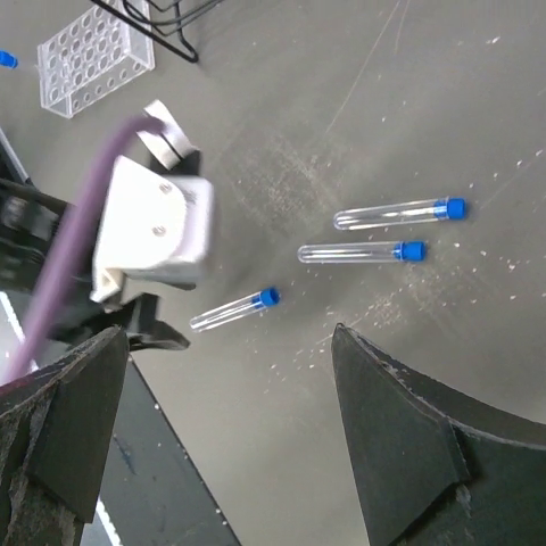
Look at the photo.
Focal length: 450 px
The distance separating the blue cap near column 412, row 250 from the fingertips is 0.179 m.
The forward distance from the fingertips along the gripper's axis to the blue-capped tube near column 267, row 298 is 0.124 m.
Lining my fingers up with the blue-capped tube near column 267, row 298 takes a sideways move of 0.024 m right.
